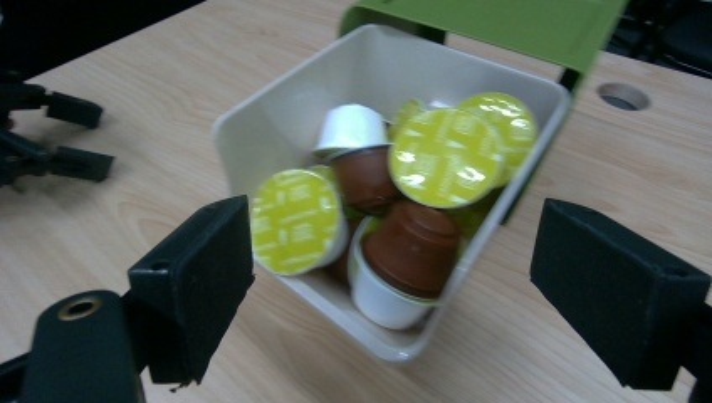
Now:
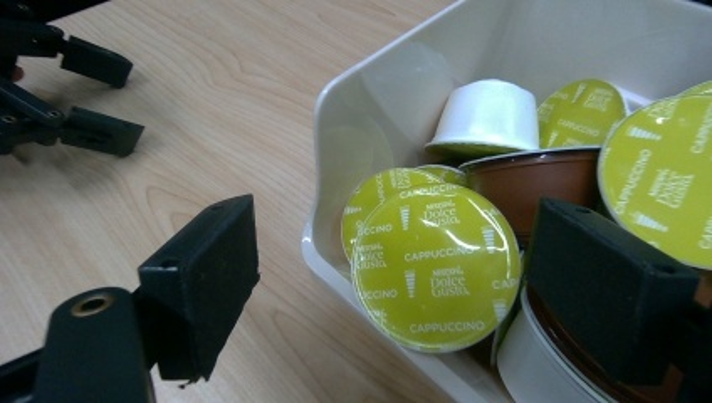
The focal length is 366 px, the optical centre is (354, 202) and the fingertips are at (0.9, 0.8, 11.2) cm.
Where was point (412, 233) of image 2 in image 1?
[284, 206]
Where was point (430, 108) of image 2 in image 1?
[313, 125]
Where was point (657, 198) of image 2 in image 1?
[418, 171]
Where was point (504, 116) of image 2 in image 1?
[358, 128]
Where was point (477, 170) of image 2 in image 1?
[334, 164]
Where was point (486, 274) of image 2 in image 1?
[321, 224]
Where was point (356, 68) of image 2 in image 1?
[250, 99]
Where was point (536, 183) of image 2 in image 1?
[362, 168]
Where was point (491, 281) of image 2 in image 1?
[323, 227]
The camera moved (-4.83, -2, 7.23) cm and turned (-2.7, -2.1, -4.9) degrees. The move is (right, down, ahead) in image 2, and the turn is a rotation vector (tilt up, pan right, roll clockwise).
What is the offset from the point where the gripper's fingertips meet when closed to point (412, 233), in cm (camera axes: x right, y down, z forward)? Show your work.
In image 1: (284, 206)
Lens distortion: small
Corrected for the turn = (284, 206) rotated by (2.7, 2.1, 4.9) degrees = (298, 183)
Shift in x = 298 - 412 = -114 px
Pixels from centre = 298 - 354 = -56 px
Depth = (focal length * move right - pixels from centre * move ahead) / shift = (366 * (-4.83) - (-56) * 7.23) / (-114) = (-1767.78 - (-404.88)) / (-114) = -1362.9 / (-114) = 12.0 cm
Right of the camera = (x - centre x) * depth / focal length = (412 - 354) * 12.0 / 366 = 1.9 cm
Down from the camera = (y - centre y) * depth / focal length = (233 - 202) * 12.0 / 366 = 1.0 cm
Offset = (right, down, depth) - fingertips = (1.9, 1.0, 12.0) - (0.9, 0.8, 11.2) = (1.0, 0.2, 0.8) cm
Is that point where the fingertips would close? maybe
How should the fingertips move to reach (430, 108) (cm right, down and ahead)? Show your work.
In image 1: (313, 125)
Lens distortion: small
Corrected for the turn = (313, 125) rotated by (2.7, 2.1, 4.9) degrees = (334, 104)
Shift in x = 334 - 430 = -96 px
Pixels from centre = 334 - 354 = -20 px
Depth = (focal length * move right - pixels from centre * move ahead) / shift = (366 * (-4.83) - (-20) * 7.23) / (-96) = (-1767.78 - (-144.6)) / (-96) = -1623.18 / (-96) = 16.9 cm
Right of the camera = (x - centre x) * depth / focal length = (430 - 354) * 16.9 / 366 = 3.5 cm
Down from the camera = (y - centre y) * depth / focal length = (108 - 202) * 16.9 / 366 = -4.3 cm
Offset = (right, down, depth) - fingertips = (3.5, -4.3, 16.9) - (0.9, 0.8, 11.2) = (2.6, -5.1, 5.7) cm
Is that point where the fingertips would close? no
